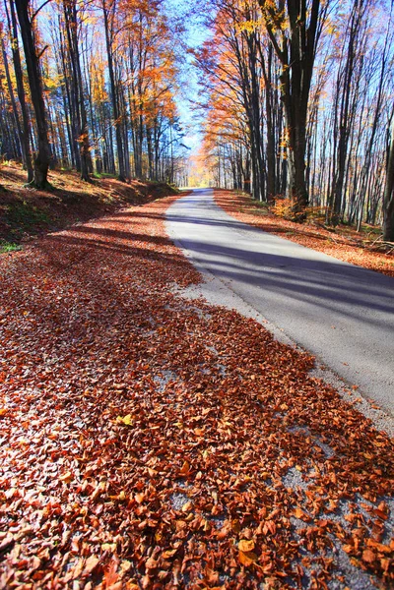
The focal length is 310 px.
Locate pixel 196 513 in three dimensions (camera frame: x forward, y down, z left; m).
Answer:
(1.87, 1.32, 0.00)

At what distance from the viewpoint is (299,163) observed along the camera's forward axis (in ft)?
41.1

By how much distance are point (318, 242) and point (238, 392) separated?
25.2 ft

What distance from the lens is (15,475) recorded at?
2092 millimetres

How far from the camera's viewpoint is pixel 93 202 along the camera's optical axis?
16.3 m

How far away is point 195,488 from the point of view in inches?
79.5

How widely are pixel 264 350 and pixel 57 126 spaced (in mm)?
44282

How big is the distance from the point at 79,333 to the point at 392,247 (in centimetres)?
856

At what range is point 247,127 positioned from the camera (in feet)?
86.8

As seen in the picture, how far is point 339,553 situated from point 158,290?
4.37 metres

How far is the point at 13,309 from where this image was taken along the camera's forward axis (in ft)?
15.4

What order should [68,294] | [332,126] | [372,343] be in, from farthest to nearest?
[332,126] → [68,294] → [372,343]

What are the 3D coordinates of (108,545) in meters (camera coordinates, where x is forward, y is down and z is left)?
(1.69, 1.37, 0.48)

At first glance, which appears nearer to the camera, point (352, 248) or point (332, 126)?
point (352, 248)

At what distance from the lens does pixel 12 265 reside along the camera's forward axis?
6.87 m

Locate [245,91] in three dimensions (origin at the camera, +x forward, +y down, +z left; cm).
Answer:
(2109, -1387, -333)

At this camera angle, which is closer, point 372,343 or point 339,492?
point 339,492

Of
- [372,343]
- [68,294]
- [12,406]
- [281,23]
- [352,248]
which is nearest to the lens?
[12,406]

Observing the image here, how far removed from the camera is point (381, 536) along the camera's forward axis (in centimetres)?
173

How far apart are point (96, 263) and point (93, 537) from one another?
19.8ft

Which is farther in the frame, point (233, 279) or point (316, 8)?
point (316, 8)

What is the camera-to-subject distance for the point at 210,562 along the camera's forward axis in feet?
5.27

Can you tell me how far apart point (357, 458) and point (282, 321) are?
7.45ft
